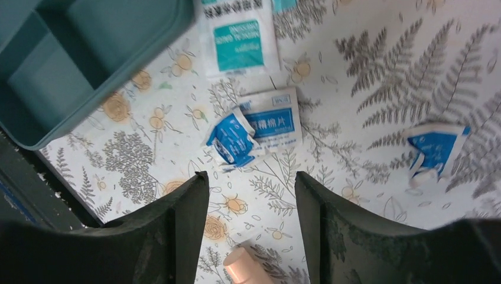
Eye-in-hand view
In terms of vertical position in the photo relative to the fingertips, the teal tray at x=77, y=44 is further up.
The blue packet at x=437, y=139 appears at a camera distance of 17.7 cm.
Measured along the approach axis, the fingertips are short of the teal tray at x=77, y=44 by 11.8 cm.
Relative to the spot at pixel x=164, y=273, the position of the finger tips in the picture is higher.
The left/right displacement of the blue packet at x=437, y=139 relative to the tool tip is 13.0 cm right.
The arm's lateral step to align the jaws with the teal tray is 14.6 cm left.
